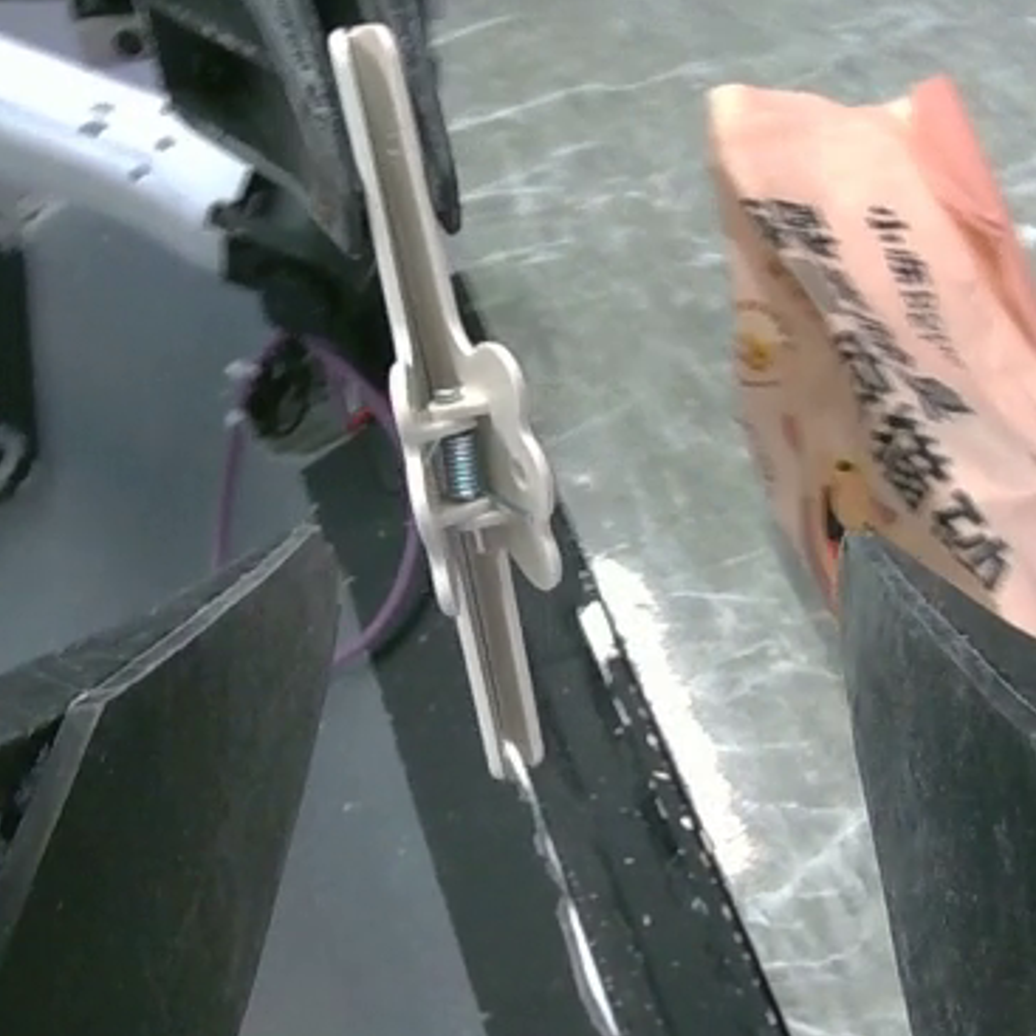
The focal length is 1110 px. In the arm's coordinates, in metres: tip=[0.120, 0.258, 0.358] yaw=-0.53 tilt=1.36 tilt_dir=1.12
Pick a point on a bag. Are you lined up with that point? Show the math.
Bag: at (918, 410)
Spot straight below the gripper: (912, 835)
Error right in the picture: about 0.034 m
Error up in the picture: about 0.098 m
Picture right, in the arm's axes = (cos(yaw), sin(yaw)) = (cos(-0.53), sin(-0.53)) = (0.863, -0.506)
Picture up, in the arm's axes = (-sin(yaw), cos(yaw)) = (0.506, 0.863)
Move = error right * picture right + error up * picture up = 0.034 * (0.863, -0.506) + 0.098 * (0.506, 0.863) = (0.079, 0.067) m
Target = tip + move = (0.120, 0.258) + (0.079, 0.067) = (0.199, 0.325) m
Length of the move = sqrt(0.079^2 + 0.067^2) = 0.104 m
Lined up (within 0.02 m)? 0.104 >= 0.02, so no
